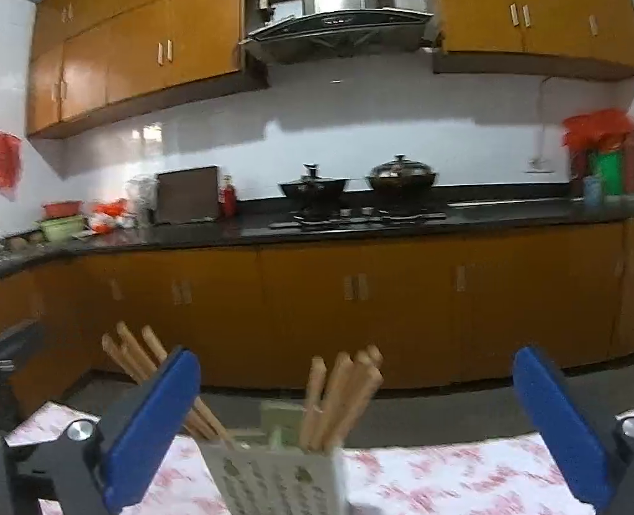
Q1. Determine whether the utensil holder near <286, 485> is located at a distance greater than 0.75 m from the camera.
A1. no

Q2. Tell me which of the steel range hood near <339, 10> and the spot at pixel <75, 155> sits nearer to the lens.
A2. the steel range hood near <339, 10>

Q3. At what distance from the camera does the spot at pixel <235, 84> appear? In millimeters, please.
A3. around 1776 mm

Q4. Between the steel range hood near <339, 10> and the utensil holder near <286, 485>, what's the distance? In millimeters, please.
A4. around 1613 mm

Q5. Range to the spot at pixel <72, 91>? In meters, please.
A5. around 1.746 m

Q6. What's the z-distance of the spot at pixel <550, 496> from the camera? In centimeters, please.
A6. around 31.2 cm

